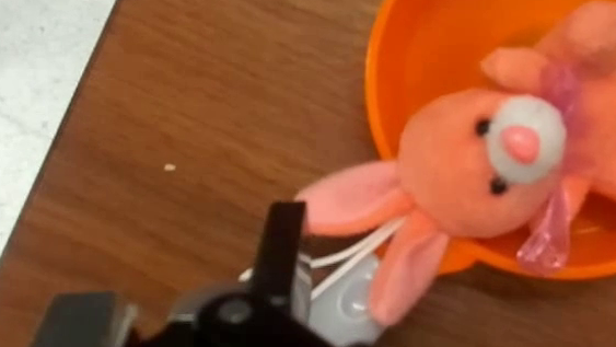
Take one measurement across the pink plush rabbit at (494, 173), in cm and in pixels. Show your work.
Real size ≈ 4.4 cm
Edge pixels: (452, 93), (545, 269)
Size in the image = sqrt((545 - 452)^2 + (269 - 93)^2) = 199 px
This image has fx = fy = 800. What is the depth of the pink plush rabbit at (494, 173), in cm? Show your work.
Distance = focal length * real size / size in the image = 800 * 4.4 / 199 = 17.7 cm
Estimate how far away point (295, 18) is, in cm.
22.2
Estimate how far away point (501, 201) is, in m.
0.17
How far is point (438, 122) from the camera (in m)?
0.17
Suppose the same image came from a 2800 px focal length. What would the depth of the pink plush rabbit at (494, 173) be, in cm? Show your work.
Distance = focal length * real size / size in the image = 2800 * 4.4 / 199 = 61.9 cm
